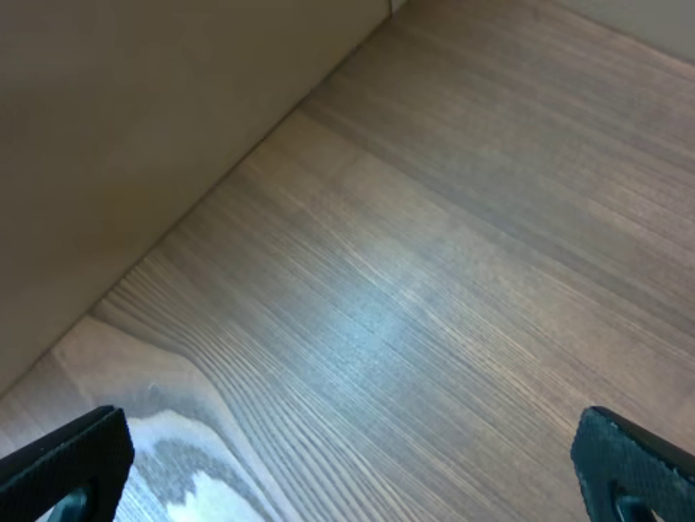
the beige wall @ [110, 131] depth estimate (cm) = 40.4
